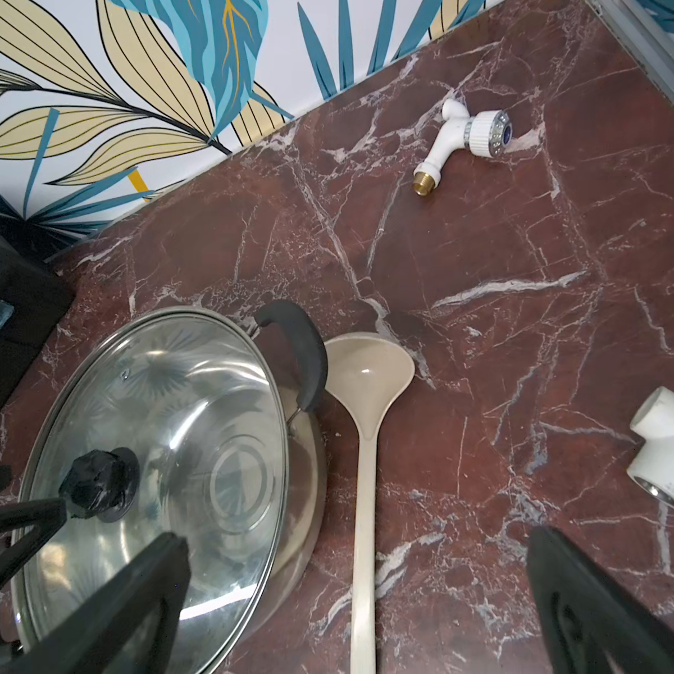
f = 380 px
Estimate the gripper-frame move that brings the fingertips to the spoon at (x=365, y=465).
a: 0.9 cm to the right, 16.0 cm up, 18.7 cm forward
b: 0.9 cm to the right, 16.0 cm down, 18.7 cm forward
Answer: b
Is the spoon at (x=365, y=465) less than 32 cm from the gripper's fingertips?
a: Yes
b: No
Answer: a
